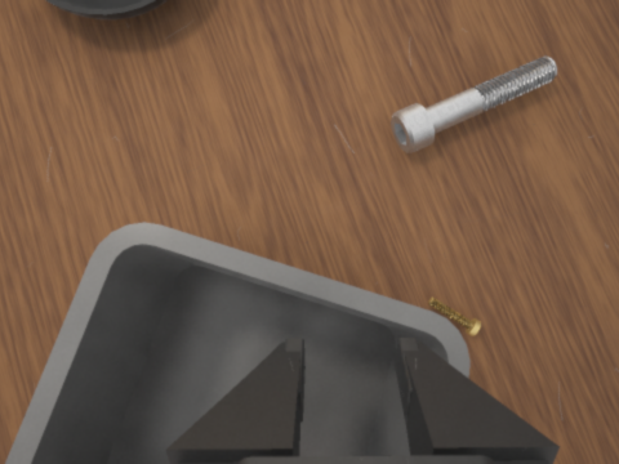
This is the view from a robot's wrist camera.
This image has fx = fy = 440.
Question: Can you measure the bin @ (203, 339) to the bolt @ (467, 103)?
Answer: The estimated distance from the bolt @ (467, 103) to the bin @ (203, 339) is 19.4 cm.

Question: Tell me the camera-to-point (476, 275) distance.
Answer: Point (476, 275) appears at a camera distance of 24.9 cm.

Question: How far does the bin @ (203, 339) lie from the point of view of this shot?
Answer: The estimated depth of the bin @ (203, 339) from the camera is 23.6 cm.

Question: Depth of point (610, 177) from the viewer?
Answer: From where the picture was taken, point (610, 177) is about 26.1 cm away.

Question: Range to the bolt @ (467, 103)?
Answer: The estimated depth of the bolt @ (467, 103) from the camera is 24.5 cm.

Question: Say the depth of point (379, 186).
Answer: Point (379, 186) sits 25.6 cm from the camera.

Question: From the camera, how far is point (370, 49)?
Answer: Point (370, 49) sits 27.0 cm from the camera.

